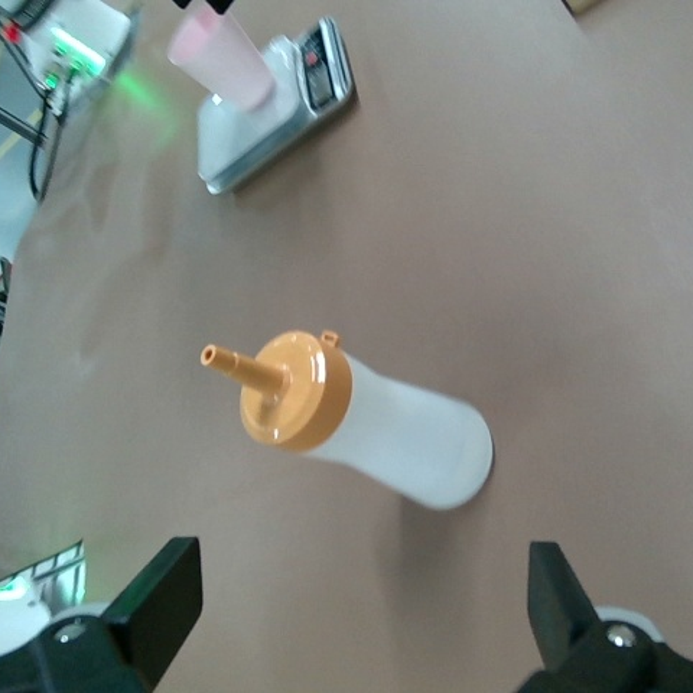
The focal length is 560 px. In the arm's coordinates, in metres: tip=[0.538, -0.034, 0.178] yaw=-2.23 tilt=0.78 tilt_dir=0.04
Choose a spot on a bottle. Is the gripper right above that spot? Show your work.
Bottle: at (314, 403)
Spot straight below the gripper: (564, 579)
Error right in the image ≈ -0.048 m
Error up in the image ≈ 0.065 m
Image right, in the arm's axes = (cos(yaw), sin(yaw)) = (cos(-2.23), sin(-2.23)) = (-0.612, -0.790)
Image up, in the arm's axes = (-sin(yaw), cos(yaw)) = (0.790, -0.612)
Move = error right × image right + error up × image up = -0.048 × (-0.612, -0.790) + 0.065 × (0.790, -0.612) = (0.081, -0.002) m
Goal = tip + move = (0.538, -0.034) + (0.081, -0.002) = (0.619, -0.036) m
Distance to move = √(0.081² + (-0.002)²) = 0.081 m
Lined up (within 0.02 m)? 0.081 ≥ 0.02, so no
